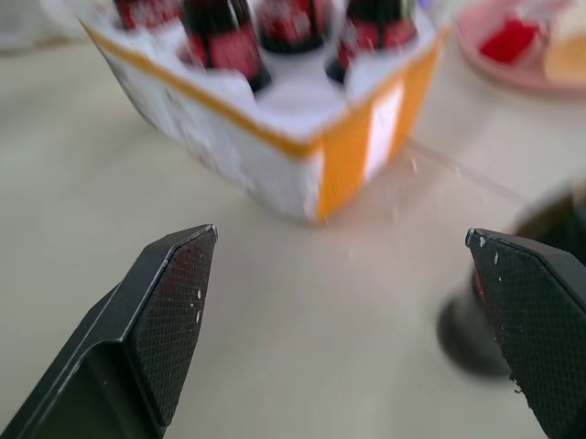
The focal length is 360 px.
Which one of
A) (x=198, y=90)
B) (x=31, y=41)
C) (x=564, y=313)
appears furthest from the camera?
(x=31, y=41)

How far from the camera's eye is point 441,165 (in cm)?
32.0

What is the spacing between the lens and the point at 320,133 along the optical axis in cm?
20.1

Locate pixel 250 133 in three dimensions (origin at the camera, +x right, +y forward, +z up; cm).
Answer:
(-2.3, 21.9, 5.2)

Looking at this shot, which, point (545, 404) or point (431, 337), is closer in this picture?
point (545, 404)

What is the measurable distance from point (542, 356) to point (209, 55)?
257 mm

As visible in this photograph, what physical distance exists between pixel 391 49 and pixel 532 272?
0.219 meters

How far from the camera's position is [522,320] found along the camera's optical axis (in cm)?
7.6

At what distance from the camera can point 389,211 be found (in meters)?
0.292

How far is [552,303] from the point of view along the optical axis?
2.62 inches

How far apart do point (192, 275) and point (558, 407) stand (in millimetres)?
75

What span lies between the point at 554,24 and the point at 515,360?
43.5 cm

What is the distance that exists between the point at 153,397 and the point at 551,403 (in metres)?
0.072

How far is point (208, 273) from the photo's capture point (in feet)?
0.305

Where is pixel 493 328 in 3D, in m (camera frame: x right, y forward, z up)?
(0.050, 0.088, -0.027)

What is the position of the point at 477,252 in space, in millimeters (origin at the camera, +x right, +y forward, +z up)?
(52, 98, -9)

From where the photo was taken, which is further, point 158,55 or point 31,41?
point 31,41

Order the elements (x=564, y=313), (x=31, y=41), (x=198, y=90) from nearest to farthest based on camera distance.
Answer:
1. (x=564, y=313)
2. (x=198, y=90)
3. (x=31, y=41)

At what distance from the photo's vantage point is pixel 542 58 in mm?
368

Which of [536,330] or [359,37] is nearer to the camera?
[536,330]

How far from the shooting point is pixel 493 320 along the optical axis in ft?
0.291

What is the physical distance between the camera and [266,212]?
0.294 meters

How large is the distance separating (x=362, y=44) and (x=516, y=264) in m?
0.217
